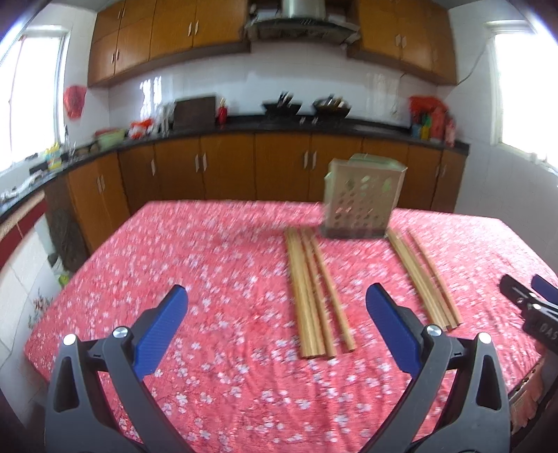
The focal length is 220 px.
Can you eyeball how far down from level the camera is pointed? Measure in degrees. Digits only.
29
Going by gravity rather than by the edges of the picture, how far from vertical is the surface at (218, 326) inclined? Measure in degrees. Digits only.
90
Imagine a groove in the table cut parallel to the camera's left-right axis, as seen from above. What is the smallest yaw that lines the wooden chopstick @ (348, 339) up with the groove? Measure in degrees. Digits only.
85
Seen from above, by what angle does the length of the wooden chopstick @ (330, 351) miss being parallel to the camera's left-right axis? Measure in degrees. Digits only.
88
